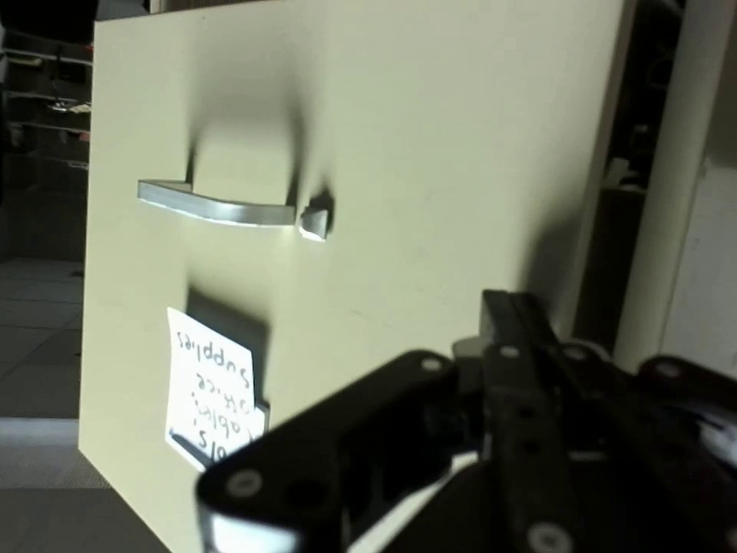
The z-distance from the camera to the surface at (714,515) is 3 in.
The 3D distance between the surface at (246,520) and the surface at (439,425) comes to 2 in.
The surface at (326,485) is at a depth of 3 in.
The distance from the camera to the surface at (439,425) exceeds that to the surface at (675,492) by 2 in.
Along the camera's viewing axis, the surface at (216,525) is 3 in out.
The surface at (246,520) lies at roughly 3 in from the camera.
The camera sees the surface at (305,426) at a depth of 4 in.
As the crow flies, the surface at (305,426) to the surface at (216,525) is 1 in.
